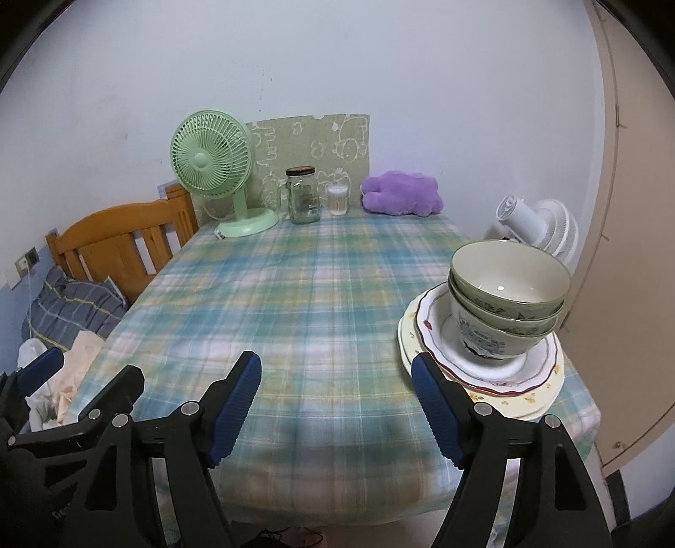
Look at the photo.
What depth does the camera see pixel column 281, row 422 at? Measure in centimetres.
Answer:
I'd estimate 22.5 centimetres.
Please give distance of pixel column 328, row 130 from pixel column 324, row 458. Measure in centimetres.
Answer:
Just about 72.3 centimetres.
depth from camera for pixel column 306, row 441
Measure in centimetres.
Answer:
Around 20.9 centimetres.
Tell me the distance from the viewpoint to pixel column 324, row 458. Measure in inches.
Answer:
Depth: 7.7 inches.
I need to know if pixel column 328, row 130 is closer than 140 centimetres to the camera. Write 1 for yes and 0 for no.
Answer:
1
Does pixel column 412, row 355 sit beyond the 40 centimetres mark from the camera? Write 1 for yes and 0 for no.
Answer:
0
